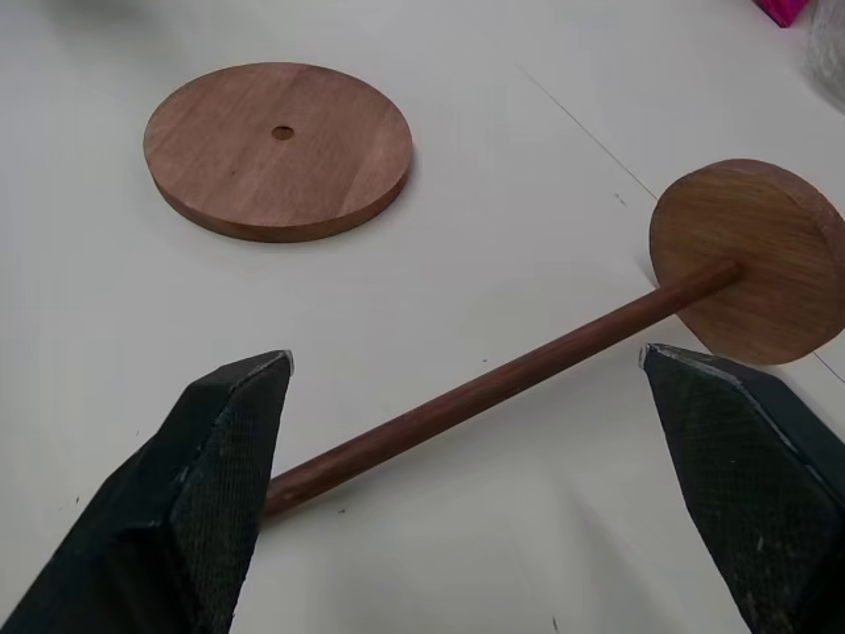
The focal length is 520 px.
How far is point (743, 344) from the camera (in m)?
0.231
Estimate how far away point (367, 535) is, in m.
0.168
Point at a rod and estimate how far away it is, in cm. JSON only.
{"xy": [417, 425], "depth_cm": 17.3}
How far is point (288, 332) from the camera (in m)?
0.223
